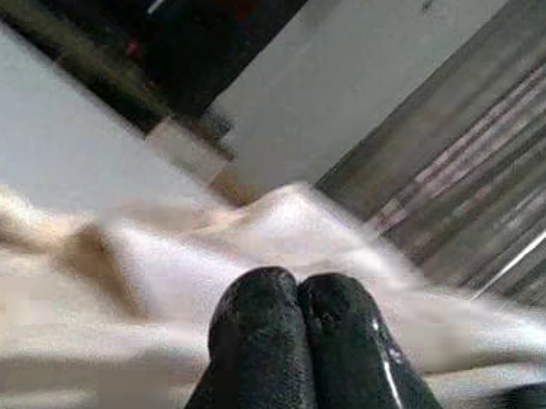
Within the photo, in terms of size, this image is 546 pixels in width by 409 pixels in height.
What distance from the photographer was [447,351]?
0.508ft

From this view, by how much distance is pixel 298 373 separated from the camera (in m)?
0.07

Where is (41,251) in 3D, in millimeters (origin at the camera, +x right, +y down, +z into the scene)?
(-82, 17, 205)

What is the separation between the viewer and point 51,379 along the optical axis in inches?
6.22

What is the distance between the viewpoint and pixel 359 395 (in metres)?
0.07

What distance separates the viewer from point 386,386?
0.07 metres

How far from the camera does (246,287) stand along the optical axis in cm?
8.4

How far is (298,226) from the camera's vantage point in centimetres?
25.3

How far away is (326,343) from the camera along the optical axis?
7.5cm

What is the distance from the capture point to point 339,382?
0.223ft

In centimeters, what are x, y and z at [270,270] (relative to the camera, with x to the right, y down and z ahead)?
(0.0, 1.0, 9.0)

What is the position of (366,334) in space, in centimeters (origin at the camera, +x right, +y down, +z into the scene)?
(1.2, 1.6, 7.4)
